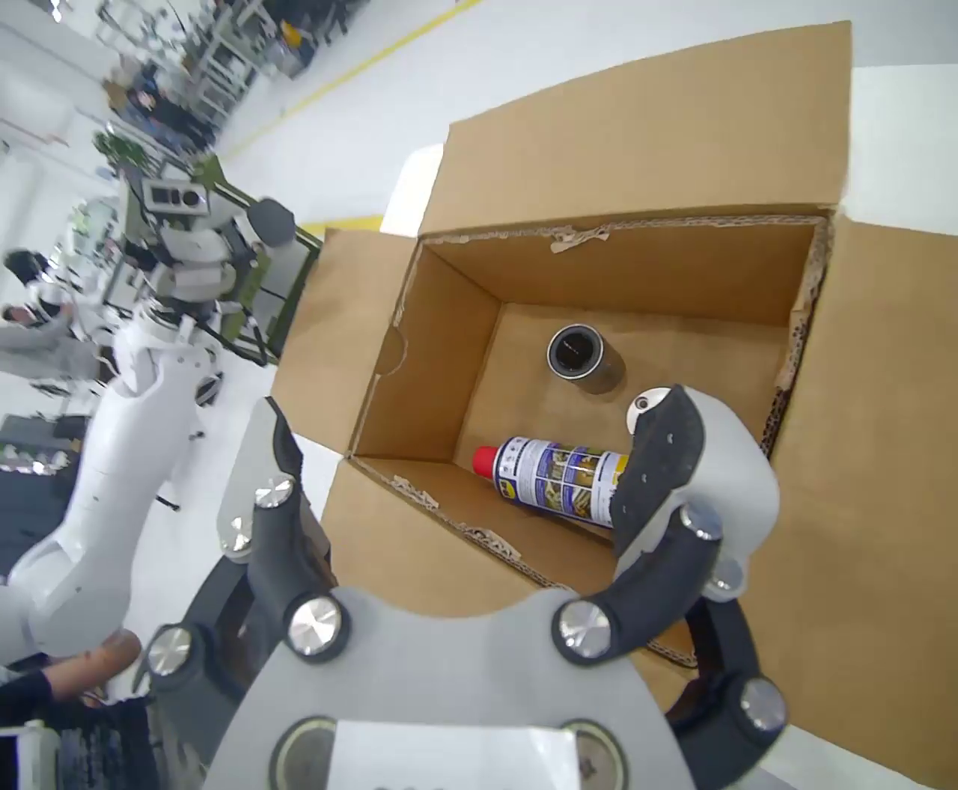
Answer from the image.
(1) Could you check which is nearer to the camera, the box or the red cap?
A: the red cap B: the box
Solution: B
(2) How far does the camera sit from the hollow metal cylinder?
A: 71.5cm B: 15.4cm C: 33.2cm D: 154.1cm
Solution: C
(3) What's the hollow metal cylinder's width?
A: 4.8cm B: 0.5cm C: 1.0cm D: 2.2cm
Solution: A
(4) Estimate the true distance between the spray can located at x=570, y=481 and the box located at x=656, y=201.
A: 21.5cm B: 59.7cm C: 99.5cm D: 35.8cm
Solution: A
